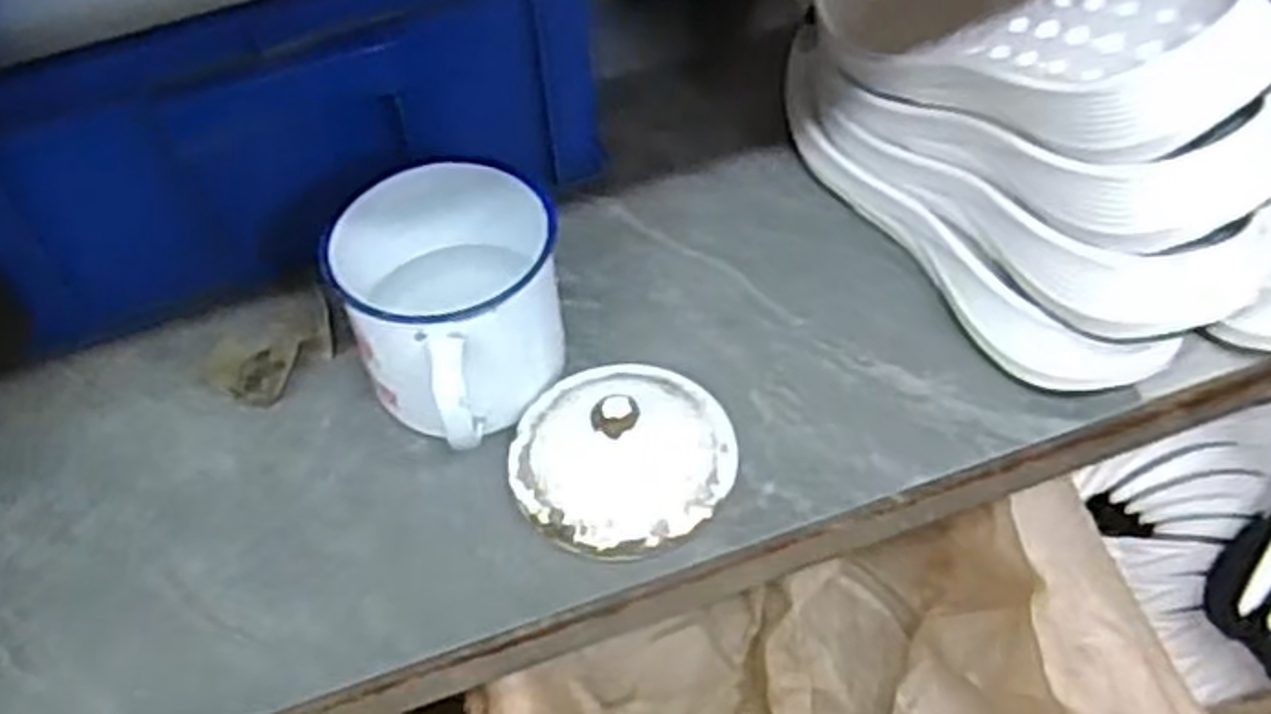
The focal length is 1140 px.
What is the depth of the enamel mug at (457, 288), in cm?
54.3
